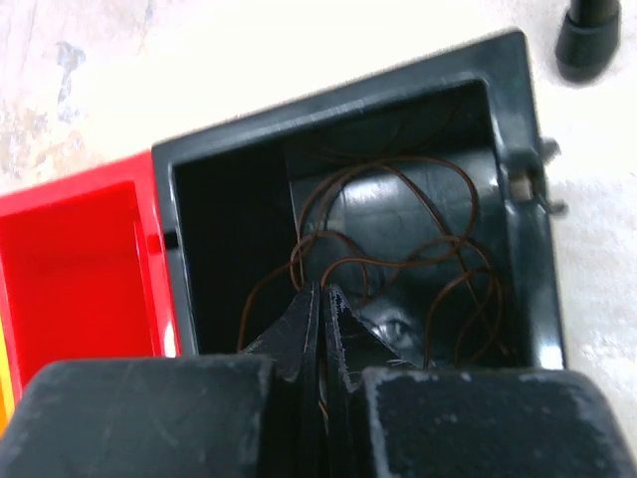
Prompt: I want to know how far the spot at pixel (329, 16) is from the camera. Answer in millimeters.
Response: 187 millimeters.

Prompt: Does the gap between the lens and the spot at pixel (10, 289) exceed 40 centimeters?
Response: No.

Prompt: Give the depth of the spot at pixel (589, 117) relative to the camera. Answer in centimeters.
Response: 14.6 centimeters.

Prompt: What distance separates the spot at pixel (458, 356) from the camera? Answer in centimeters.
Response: 17.2 centimeters.

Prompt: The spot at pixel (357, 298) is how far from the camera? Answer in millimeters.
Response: 192 millimeters.

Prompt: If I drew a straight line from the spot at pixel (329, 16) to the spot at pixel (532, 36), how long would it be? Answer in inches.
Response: 3.6 inches.

